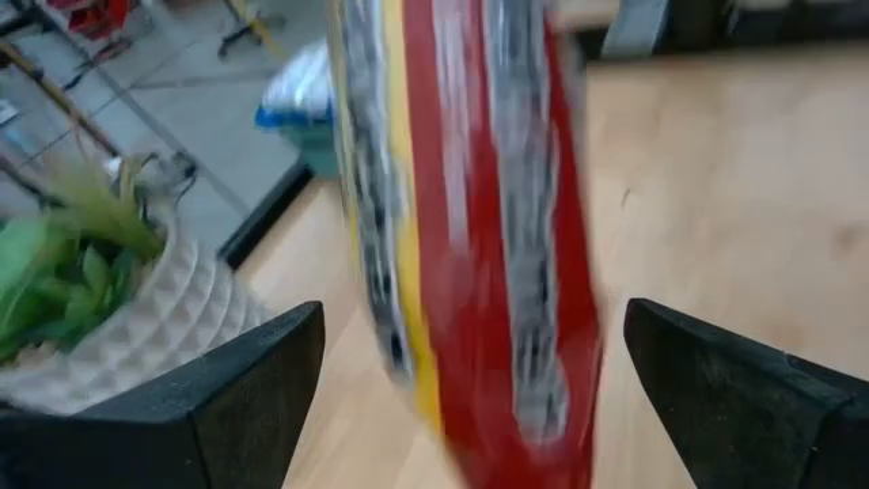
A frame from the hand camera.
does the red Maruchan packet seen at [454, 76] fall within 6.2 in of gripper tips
yep

